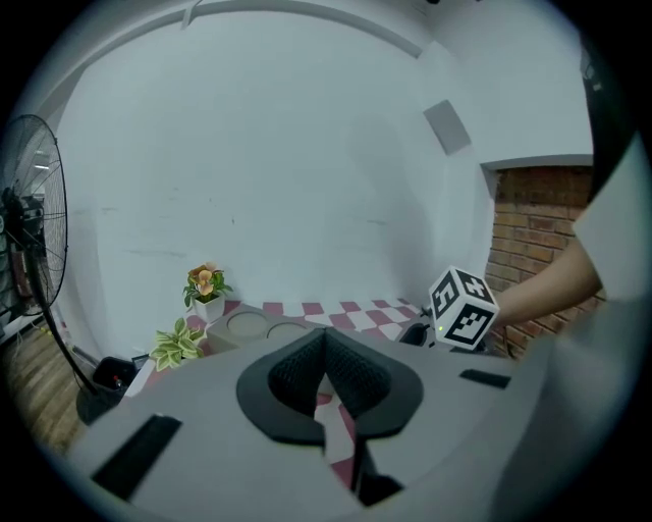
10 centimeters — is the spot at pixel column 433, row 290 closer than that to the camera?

nope

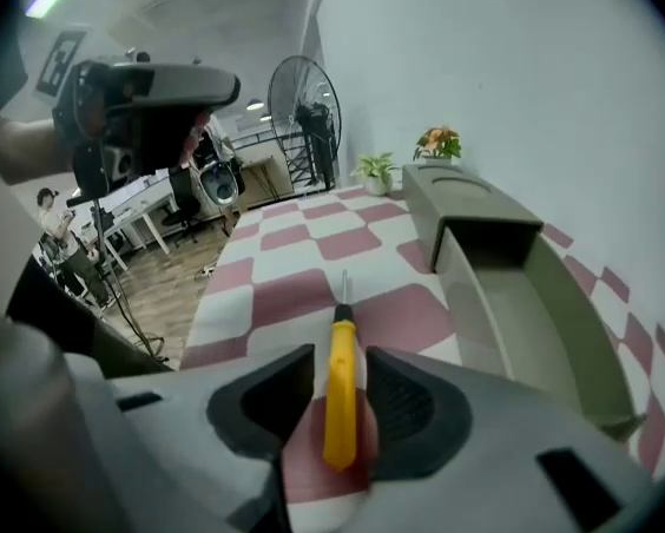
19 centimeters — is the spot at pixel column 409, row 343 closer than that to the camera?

yep

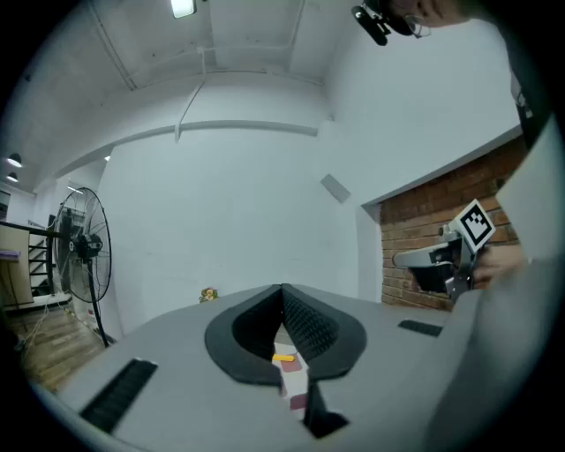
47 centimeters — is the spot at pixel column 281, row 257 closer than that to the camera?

nope

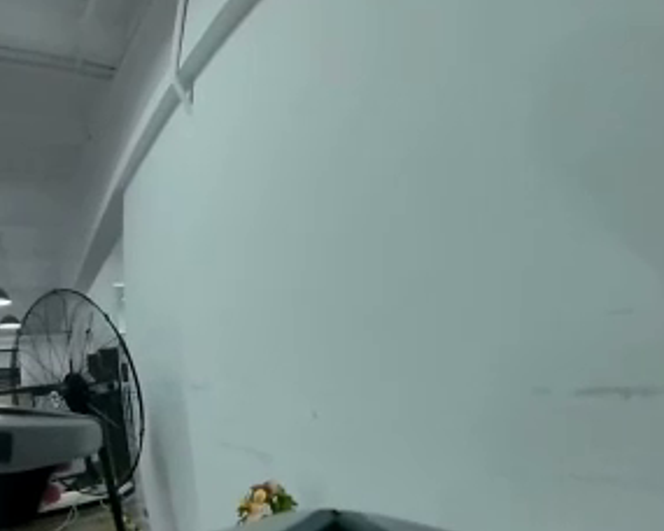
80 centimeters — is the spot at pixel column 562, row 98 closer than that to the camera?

yep

